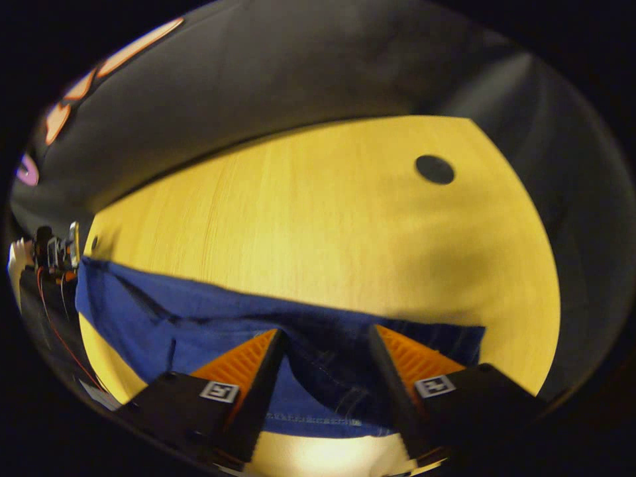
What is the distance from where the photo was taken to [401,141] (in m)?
0.223

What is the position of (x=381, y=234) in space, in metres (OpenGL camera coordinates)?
(0.057, 0.004, -0.185)

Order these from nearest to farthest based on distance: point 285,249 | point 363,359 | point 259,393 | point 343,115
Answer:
1. point 259,393
2. point 363,359
3. point 285,249
4. point 343,115

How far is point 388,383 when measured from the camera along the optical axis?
69 millimetres

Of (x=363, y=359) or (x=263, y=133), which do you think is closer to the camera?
(x=363, y=359)

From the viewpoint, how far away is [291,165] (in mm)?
241

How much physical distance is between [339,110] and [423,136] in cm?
11.6

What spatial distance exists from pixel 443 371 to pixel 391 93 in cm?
31.8

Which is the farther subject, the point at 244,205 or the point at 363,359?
the point at 244,205

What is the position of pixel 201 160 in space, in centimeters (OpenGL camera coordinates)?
(-19.5, 14.8, -29.5)

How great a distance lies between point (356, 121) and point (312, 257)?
0.220m

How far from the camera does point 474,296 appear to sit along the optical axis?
5.59 inches

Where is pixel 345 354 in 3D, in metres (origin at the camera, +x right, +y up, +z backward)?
(0.021, -0.104, -0.144)

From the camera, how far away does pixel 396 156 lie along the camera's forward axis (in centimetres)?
21.5

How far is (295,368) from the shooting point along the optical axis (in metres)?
0.139

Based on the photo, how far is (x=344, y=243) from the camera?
0.189 m

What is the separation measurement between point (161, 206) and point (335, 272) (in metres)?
0.313

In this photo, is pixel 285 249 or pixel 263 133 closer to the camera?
pixel 285 249

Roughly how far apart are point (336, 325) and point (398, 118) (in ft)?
0.986

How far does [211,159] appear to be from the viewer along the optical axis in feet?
0.948

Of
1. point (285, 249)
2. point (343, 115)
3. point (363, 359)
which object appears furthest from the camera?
point (343, 115)

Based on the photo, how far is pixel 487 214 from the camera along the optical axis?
6.52 inches

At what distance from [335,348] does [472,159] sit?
0.279 meters
